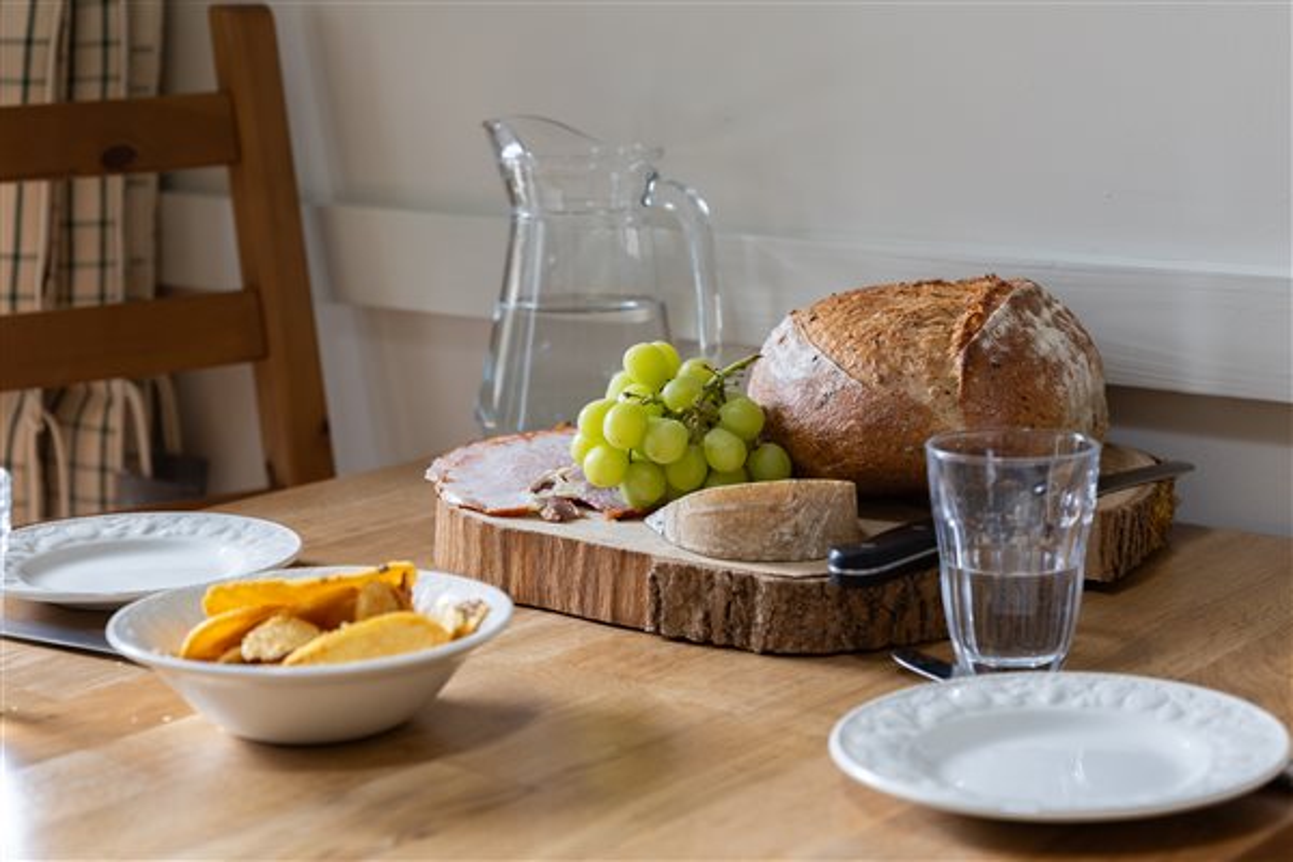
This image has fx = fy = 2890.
Question: What would you say the width of the drinking glass at (1011, 541) is?
Options: 0.27 metres | 0.52 metres | 0.14 metres | 0.07 metres
Answer: 0.07 metres

Question: Can I get the width of the knife at (925, 544)? In meters, please.
Answer: 0.02 metres.

Question: Which is nearest the camera out of the glass pitcher at (582, 270) and the knife at (925, 544)?
Options: the knife | the glass pitcher
Answer: the knife

